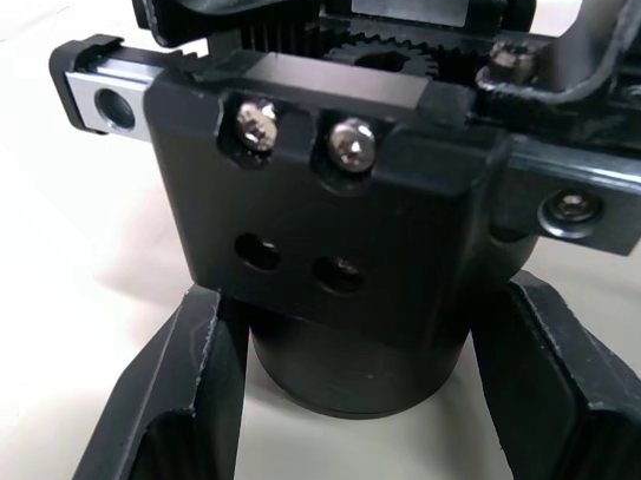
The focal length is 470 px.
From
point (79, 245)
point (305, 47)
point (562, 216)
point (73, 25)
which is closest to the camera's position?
point (562, 216)

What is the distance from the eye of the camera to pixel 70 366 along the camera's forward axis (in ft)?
0.314

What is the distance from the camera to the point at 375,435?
8.8 cm

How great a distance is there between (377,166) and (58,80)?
0.165ft

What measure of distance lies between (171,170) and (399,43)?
0.131 ft

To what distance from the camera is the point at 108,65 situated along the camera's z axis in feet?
0.219

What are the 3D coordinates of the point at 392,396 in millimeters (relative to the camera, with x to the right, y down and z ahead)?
(13, 28, 82)

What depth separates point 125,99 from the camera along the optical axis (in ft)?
0.214

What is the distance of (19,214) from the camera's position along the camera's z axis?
0.130 meters

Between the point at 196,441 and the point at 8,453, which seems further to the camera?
the point at 8,453

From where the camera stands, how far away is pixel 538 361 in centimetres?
6.4

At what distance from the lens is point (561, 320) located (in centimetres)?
6.6

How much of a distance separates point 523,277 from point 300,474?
5.3 cm

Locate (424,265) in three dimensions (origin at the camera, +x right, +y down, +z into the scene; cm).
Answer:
(1.2, 0.3, 5.5)

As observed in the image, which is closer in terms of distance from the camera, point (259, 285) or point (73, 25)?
point (259, 285)

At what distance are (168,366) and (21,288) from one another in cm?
7.0

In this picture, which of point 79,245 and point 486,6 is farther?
point 79,245

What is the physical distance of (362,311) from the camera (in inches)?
2.44

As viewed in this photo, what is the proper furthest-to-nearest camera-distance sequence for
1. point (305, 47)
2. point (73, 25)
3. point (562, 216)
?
point (73, 25) → point (305, 47) → point (562, 216)

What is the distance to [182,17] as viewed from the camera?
6.3cm

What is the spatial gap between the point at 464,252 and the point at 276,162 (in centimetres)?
2.4

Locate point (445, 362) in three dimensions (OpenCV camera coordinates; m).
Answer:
(0.022, 0.021, 0.080)

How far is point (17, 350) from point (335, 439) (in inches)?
2.77
